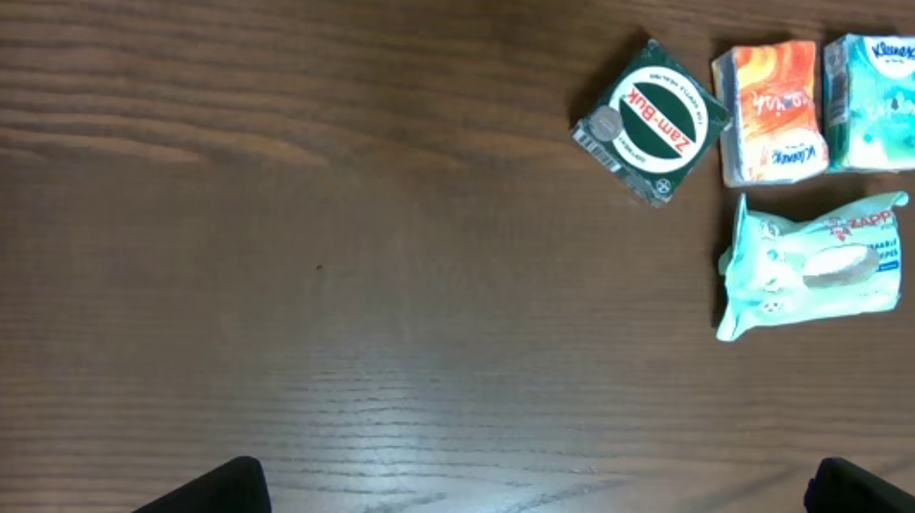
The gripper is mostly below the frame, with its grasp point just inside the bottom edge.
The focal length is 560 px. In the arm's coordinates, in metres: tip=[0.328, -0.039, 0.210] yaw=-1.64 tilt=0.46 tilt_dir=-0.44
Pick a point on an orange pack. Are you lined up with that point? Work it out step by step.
Orange pack: at (764, 76)
Going straight down, the gripper lands at: (461, 344)
Gap right in the picture: about 0.157 m
Gap up in the picture: about 0.145 m
Picture right, in the arm's axes = (cos(yaw), sin(yaw)) = (cos(-1.64), sin(-1.64)) = (-0.069, -0.998)
Picture up, in the arm's axes = (-sin(yaw), cos(yaw)) = (0.998, -0.069)
Move = gap right * picture right + gap up * picture up = 0.157 * (-0.069, -0.998) + 0.145 * (0.998, -0.069) = (0.134, -0.167) m
Goal = tip + move = (0.328, -0.039) + (0.134, -0.167) = (0.462, -0.206) m
Length of the move = sqrt(0.134^2 + (-0.167)^2) = 0.214 m
Lined up (within 0.02 m)? 0.214 >= 0.02, so no
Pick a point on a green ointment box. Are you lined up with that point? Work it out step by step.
Green ointment box: at (653, 126)
Going straight down, the gripper lands at: (461, 344)
Gap right in the picture: about 0.099 m
Gap up in the picture: about 0.117 m
Picture right, in the arm's axes = (cos(yaw), sin(yaw)) = (cos(-1.64), sin(-1.64)) = (-0.069, -0.998)
Picture up, in the arm's axes = (-sin(yaw), cos(yaw)) = (0.998, -0.069)
Move = gap right * picture right + gap up * picture up = 0.099 * (-0.069, -0.998) + 0.117 * (0.998, -0.069) = (0.110, -0.107) m
Goal = tip + move = (0.328, -0.039) + (0.110, -0.107) = (0.438, -0.146) m
Length of the move = sqrt(0.110^2 + (-0.107)^2) = 0.153 m
Lined up (within 0.02 m)? 0.153 >= 0.02, so no
